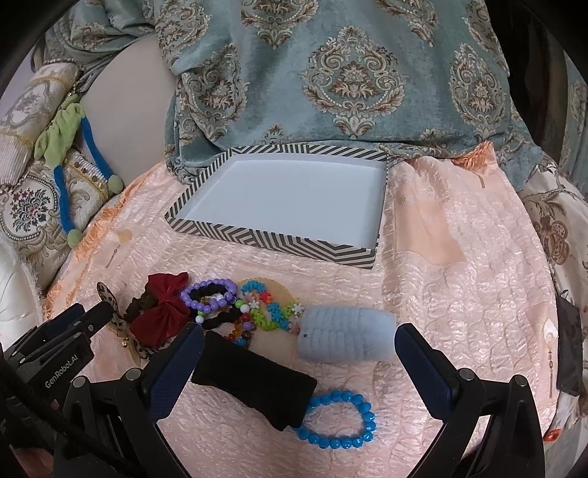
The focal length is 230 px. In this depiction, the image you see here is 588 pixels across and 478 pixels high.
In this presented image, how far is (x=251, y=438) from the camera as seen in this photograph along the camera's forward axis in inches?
5.98

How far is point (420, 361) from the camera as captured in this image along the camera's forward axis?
0.078m

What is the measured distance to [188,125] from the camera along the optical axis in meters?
0.418

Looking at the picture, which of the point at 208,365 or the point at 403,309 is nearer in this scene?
the point at 208,365

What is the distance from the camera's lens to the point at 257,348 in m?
0.208

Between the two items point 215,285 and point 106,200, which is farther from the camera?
point 106,200

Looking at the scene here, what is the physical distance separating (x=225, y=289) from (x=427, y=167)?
386mm

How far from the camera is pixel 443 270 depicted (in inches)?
8.76

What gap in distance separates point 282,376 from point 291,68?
523mm

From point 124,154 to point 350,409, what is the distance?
90.7 cm

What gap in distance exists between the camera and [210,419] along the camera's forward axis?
165mm

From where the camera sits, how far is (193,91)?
35.5cm

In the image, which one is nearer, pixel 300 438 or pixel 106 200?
pixel 300 438

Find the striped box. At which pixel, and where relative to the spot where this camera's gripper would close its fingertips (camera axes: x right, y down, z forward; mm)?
(279, 241), offset (-20, -60, 135)

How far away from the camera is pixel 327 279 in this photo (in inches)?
9.83

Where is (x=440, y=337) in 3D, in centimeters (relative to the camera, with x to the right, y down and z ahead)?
(14.0, 7.4, 17.8)

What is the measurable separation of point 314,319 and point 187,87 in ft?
1.720

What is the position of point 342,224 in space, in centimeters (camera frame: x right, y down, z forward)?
(6.2, -4.8, 29.6)
